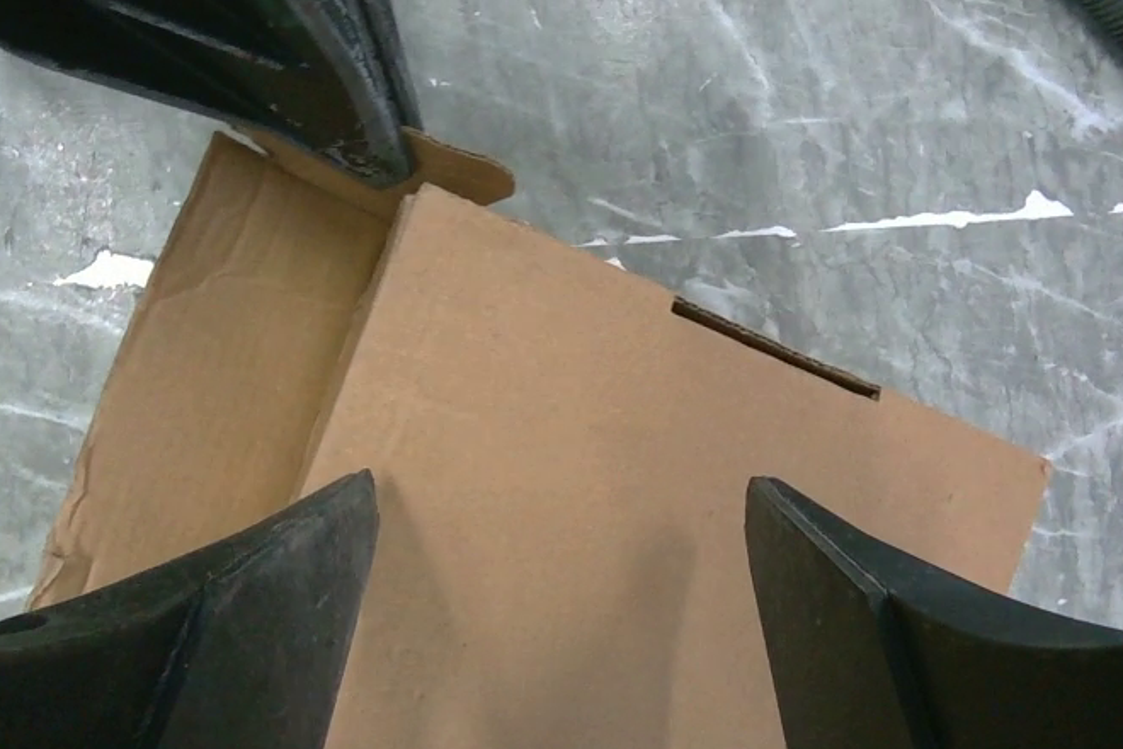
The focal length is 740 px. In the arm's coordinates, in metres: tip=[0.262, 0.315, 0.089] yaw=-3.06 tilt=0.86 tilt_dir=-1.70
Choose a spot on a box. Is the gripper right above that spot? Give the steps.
Box: at (373, 331)
Spot straight below the gripper: (551, 484)
Gap right in the picture ≈ -0.037 m
Gap up in the picture ≈ 0.032 m
Picture right, in the arm's axes = (cos(yaw), sin(yaw)) = (cos(-3.06), sin(-3.06)) = (-0.997, -0.082)
Picture up, in the arm's axes = (-sin(yaw), cos(yaw)) = (0.082, -0.997)
Move = gap right × picture right + gap up × picture up = -0.037 × (-0.997, -0.082) + 0.032 × (0.082, -0.997) = (0.040, -0.029) m
Target = tip + move = (0.262, 0.315) + (0.040, -0.029) = (0.302, 0.286) m
Distance to move = √(0.040² + (-0.029)²) = 0.049 m
Lined up (within 0.02 m)? 0.049 ≥ 0.02, so no
